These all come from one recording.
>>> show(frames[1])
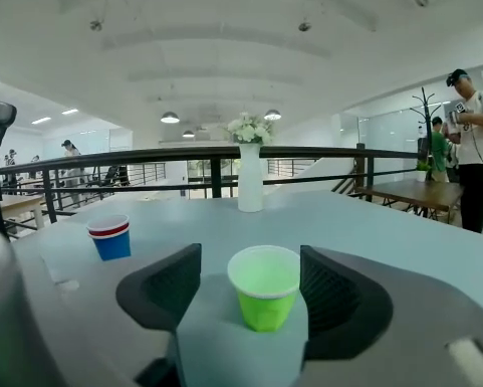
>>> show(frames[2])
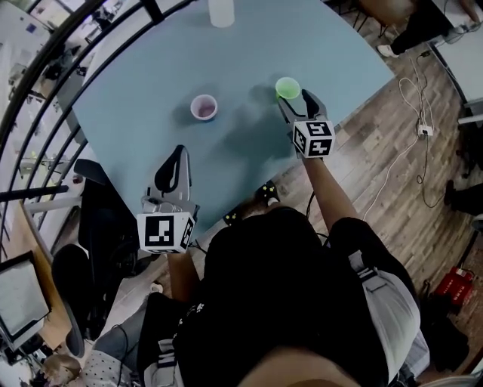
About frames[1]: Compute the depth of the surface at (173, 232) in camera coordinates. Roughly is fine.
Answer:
0.4 meters
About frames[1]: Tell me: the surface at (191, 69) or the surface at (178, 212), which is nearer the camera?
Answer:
the surface at (178, 212)
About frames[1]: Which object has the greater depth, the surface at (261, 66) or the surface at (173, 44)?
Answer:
the surface at (261, 66)
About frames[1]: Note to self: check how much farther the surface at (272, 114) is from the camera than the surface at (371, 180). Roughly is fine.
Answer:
3.1 meters
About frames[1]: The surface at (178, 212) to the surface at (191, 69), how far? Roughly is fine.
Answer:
4.9 meters
